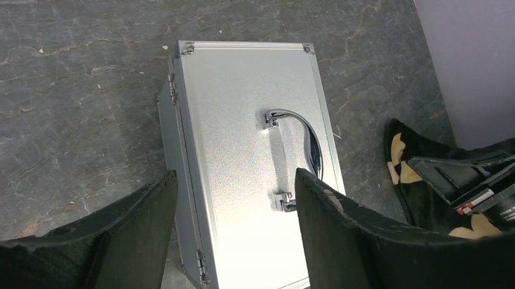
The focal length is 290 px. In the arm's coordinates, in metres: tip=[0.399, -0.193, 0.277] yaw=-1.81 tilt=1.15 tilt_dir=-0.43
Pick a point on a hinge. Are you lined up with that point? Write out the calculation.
Hinge: at (204, 278)
Where the gripper would land, going straight down: (161, 194)
Gap right in the image ≈ 0.024 m
Gap up in the image ≈ -0.082 m
Image right, in the arm's axes = (cos(yaw), sin(yaw)) = (cos(-1.81), sin(-1.81)) = (-0.237, -0.972)
Image up, in the arm's axes = (-sin(yaw), cos(yaw)) = (0.972, -0.237)
Move = gap right × image right + gap up × image up = 0.024 × (-0.237, -0.972) + (-0.082) × (0.972, -0.237) = (-0.085, -0.004) m
Goal = tip + move = (0.399, -0.193) + (-0.085, -0.004) = (0.314, -0.197) m
Distance to move = √((-0.085)² + (-0.004)²) = 0.085 m
Lined up (within 0.02 m)? 0.085 ≥ 0.02, so no
